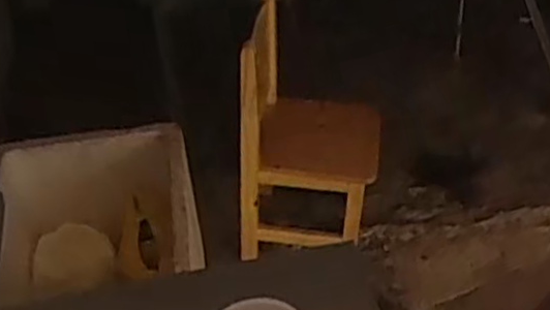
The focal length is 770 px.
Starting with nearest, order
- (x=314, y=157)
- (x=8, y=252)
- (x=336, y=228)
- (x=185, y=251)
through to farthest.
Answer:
(x=185, y=251), (x=8, y=252), (x=314, y=157), (x=336, y=228)

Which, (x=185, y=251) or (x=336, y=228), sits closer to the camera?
(x=185, y=251)

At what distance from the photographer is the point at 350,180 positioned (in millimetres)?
1691

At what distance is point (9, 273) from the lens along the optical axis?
5.041 feet

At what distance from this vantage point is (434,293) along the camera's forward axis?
5.662 ft

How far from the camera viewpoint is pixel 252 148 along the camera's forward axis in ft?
5.35

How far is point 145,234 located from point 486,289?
30.93 inches

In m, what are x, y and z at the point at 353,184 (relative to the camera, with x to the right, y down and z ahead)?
(0.171, 0.065, 1.681)

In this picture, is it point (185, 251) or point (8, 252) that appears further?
point (8, 252)

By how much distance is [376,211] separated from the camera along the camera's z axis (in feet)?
6.27

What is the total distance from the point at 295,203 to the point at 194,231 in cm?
39.6

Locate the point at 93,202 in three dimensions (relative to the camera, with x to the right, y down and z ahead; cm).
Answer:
(-39.6, 10.5, 173.0)

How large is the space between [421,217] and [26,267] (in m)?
0.93

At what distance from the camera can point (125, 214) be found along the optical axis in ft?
5.76

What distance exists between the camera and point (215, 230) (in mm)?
1899

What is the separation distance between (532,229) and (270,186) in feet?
2.23

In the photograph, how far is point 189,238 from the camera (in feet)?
4.59

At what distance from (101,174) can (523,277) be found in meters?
0.99

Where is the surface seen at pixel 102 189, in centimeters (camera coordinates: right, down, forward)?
(-37.3, 7.7, 171.7)

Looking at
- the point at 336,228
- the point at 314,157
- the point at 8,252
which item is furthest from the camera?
the point at 336,228

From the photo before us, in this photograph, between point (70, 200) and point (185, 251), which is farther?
point (70, 200)

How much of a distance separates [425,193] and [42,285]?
0.94 metres

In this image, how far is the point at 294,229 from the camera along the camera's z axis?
179.1 centimetres
